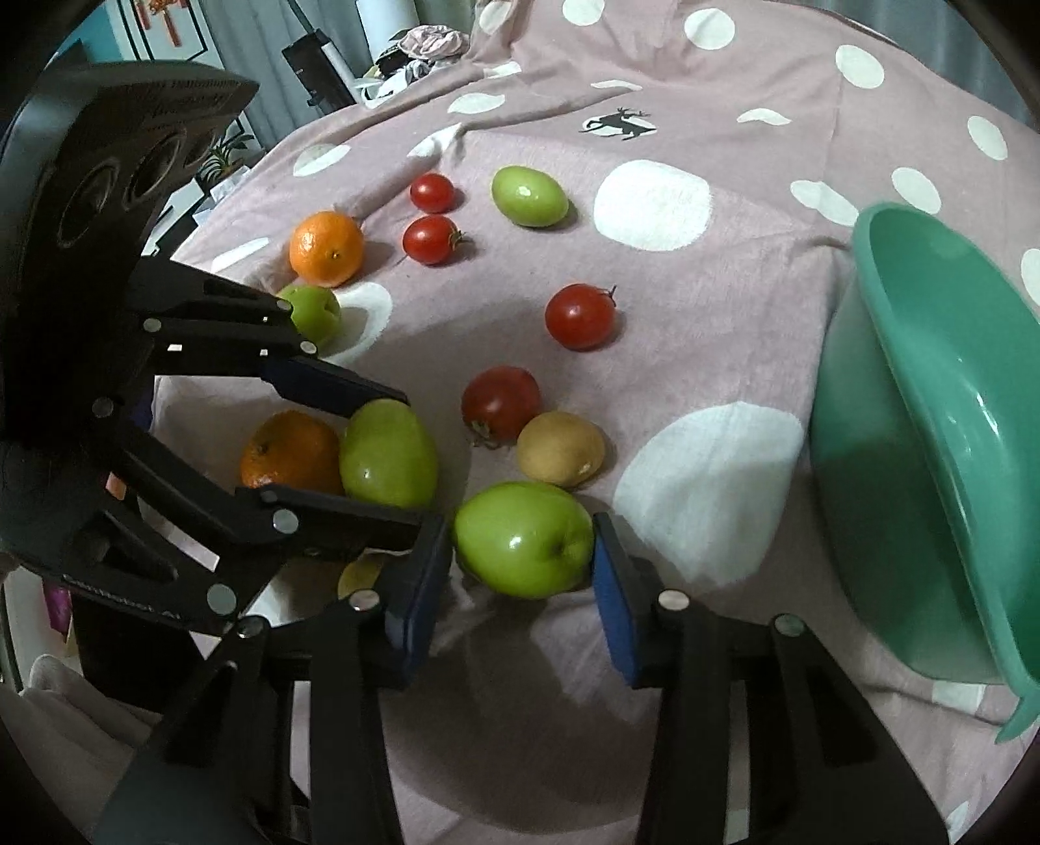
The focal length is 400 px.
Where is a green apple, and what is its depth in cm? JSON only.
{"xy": [521, 535], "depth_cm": 10.0}
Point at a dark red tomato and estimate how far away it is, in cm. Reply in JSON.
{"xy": [579, 315], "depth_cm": 15.5}
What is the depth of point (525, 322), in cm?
18.1
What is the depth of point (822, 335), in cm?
12.1
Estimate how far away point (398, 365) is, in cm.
17.7
